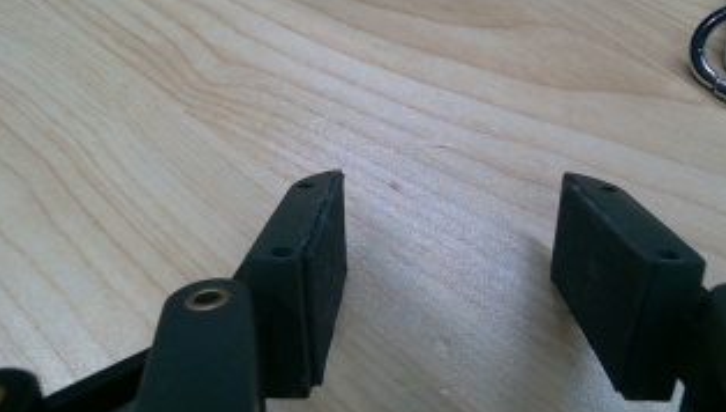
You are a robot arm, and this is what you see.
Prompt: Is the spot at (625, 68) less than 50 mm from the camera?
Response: no

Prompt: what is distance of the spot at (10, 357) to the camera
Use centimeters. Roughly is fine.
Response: ~11 cm

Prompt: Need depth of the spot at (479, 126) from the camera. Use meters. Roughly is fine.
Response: ~0.13 m

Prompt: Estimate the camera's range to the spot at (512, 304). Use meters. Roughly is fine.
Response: ~0.10 m

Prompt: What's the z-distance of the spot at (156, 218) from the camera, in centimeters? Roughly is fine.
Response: ~12 cm

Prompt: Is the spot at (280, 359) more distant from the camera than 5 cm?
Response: yes

